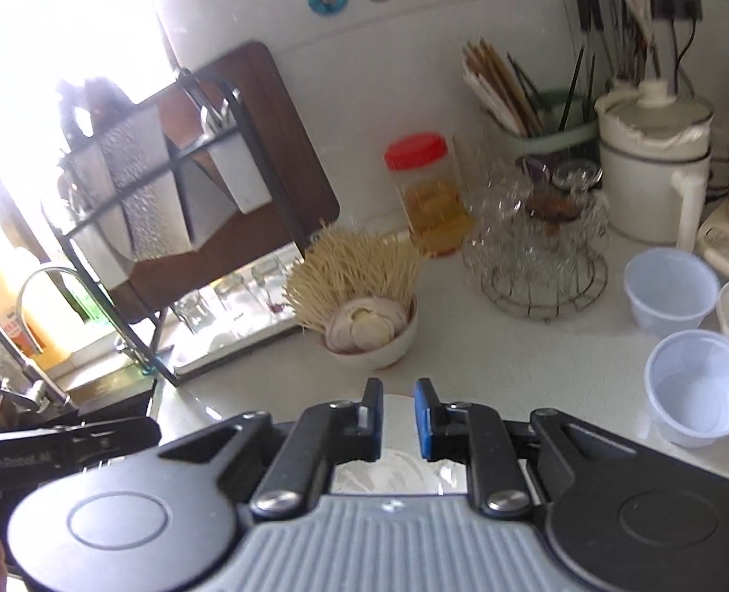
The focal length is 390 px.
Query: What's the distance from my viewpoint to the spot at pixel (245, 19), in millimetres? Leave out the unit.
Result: 431
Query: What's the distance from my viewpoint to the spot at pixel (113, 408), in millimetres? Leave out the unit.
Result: 588
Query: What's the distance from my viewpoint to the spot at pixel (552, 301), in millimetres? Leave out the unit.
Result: 425
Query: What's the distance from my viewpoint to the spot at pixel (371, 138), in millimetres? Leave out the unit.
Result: 561
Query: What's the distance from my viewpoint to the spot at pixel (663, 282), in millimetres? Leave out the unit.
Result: 363
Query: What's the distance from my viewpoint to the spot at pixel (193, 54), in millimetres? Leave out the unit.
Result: 449
